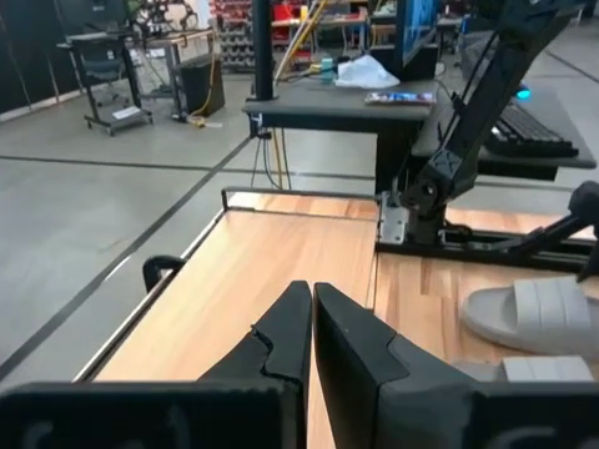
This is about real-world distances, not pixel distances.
Going straight from pixel x=456, y=176 to pixel x=172, y=227 covers 2.0 metres.
The distance between the lens and pixel x=456, y=176 is 0.6 metres.
The range from the camera to pixel x=1, y=387 is 1.4 metres.
From where the picture was taken, pixel x=172, y=227 is about 2.3 metres away.
Looking at pixel x=77, y=287 and pixel x=99, y=183, what sits nearer the lens is pixel x=77, y=287.
